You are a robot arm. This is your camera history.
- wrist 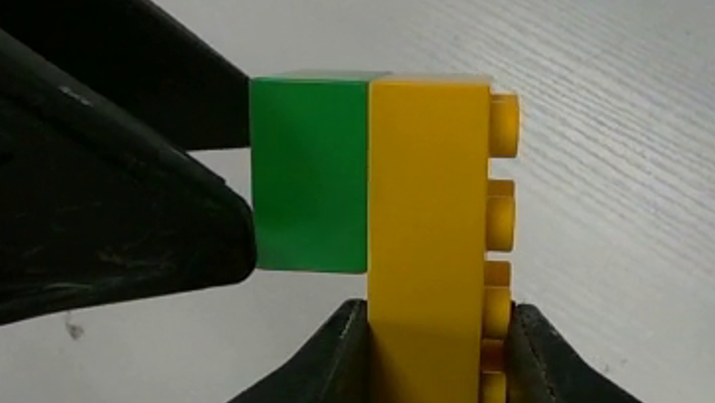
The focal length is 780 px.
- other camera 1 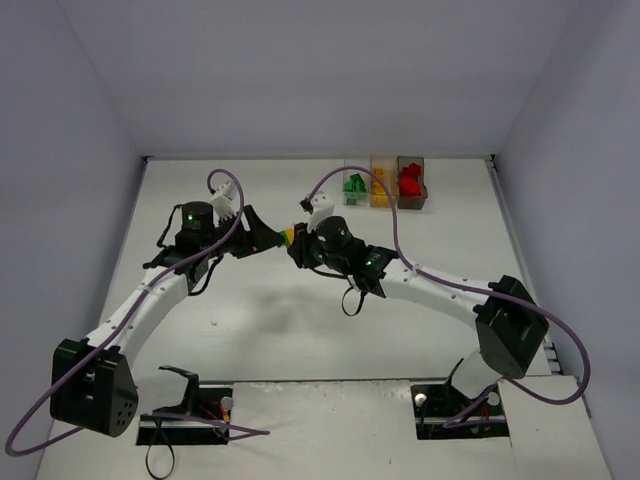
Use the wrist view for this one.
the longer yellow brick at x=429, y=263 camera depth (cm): 12.5
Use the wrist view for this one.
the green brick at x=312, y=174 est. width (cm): 1.9
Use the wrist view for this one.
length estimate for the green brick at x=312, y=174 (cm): 3.1
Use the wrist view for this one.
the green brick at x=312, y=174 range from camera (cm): 12.5
